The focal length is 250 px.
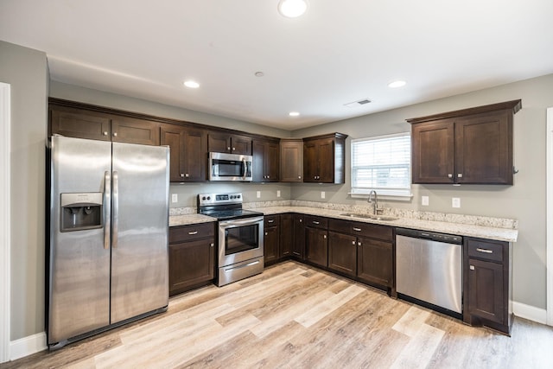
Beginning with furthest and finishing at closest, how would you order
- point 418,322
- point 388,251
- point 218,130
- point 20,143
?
point 218,130
point 388,251
point 418,322
point 20,143

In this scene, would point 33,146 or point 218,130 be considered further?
point 218,130

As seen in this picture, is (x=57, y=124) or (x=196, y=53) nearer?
(x=196, y=53)

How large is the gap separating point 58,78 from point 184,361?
3.21m

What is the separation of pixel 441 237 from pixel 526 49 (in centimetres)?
188

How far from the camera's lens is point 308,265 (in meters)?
4.27

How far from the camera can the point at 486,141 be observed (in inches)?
107

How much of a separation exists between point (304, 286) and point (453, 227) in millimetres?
1974

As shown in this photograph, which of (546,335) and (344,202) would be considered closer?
(546,335)

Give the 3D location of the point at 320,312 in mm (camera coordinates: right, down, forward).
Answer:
(500, 1438, 2762)

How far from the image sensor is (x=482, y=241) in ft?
8.08

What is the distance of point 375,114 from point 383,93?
91 centimetres

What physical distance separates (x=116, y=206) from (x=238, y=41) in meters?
1.90

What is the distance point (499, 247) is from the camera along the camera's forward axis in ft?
7.77

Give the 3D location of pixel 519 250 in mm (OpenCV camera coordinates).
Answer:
(2683, 724, 2709)

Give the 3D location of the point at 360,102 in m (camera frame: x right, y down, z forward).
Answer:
(1.21, -1.18, 3.52)

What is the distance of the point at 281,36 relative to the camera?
1944mm

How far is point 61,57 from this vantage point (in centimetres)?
229

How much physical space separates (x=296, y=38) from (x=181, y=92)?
5.97ft

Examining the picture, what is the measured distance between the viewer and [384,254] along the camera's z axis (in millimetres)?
3211

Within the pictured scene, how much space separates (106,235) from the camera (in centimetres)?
234

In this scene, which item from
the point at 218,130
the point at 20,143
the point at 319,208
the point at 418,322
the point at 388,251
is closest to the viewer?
the point at 20,143

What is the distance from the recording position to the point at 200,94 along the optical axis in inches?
128
